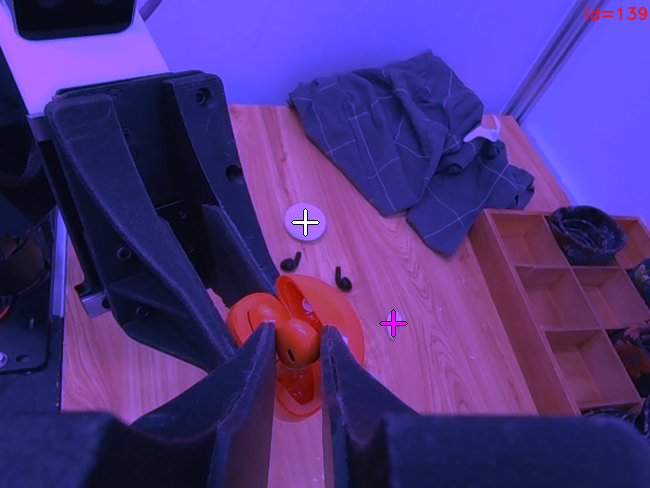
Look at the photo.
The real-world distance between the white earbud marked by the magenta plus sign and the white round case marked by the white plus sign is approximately 16cm.
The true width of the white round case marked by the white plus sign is 5cm.
